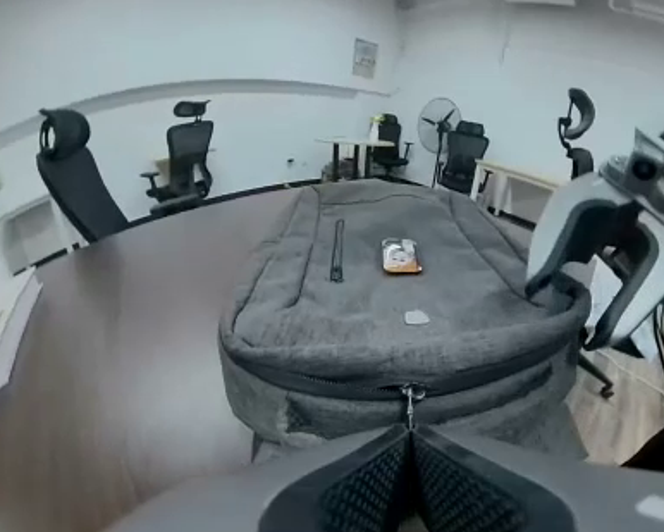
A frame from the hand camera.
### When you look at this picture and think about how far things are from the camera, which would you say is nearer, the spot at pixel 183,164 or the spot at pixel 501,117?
Out of the spot at pixel 183,164 and the spot at pixel 501,117, closest to the camera is the spot at pixel 183,164.

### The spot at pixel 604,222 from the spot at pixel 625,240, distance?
In the real scene, the spot at pixel 604,222 and the spot at pixel 625,240 are separated by 0.03 m, point to point.

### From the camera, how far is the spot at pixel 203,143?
The spot at pixel 203,143 appears at a camera distance of 2.31 m.

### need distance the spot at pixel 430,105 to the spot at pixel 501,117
The estimated distance from the spot at pixel 501,117 to the spot at pixel 430,105 is 1.05 m.

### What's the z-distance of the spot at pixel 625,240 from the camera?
Relative to the camera, the spot at pixel 625,240 sits at a depth of 0.12 m.

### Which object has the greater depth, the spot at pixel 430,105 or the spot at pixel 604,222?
Comparing the spot at pixel 430,105 with the spot at pixel 604,222, the object at greater depth is the spot at pixel 430,105.

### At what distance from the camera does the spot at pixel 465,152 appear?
The distance from the camera to the spot at pixel 465,152 comes out to 2.78 m.

